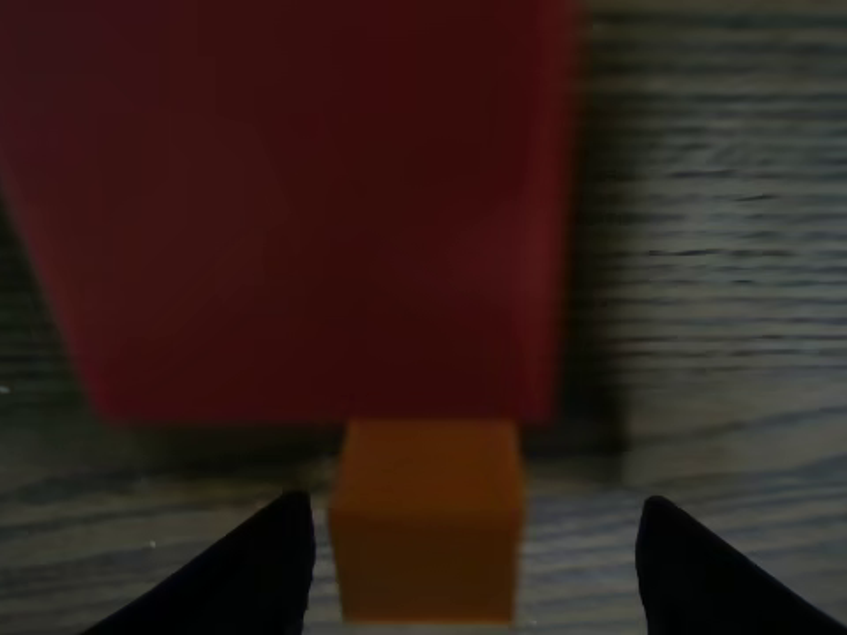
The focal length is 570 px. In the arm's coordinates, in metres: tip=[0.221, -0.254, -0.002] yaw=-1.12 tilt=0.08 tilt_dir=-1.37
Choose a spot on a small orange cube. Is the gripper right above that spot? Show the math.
Small orange cube: at (427, 517)
Where the gripper would land: (468, 530)
Gap right in the image ~ -0.005 m
Gap up in the image ~ 0.019 m
Image right, in the arm's axes = (cos(yaw), sin(yaw)) = (cos(-1.12), sin(-1.12)) = (0.436, -0.900)
Image up, in the arm's axes = (-sin(yaw), cos(yaw)) = (0.900, 0.436)
Move = gap right * image right + gap up * image up = -0.005 * (0.436, -0.900) + 0.019 * (0.900, 0.436) = (0.015, 0.013) m
Target = tip + move = (0.221, -0.254) + (0.015, 0.013) = (0.236, -0.241) m
Distance to move = sqrt(0.015**2 + 0.013**2) = 0.01985 m
Lined up (within 0.02 m)? 0.01985 < 0.02, so yes
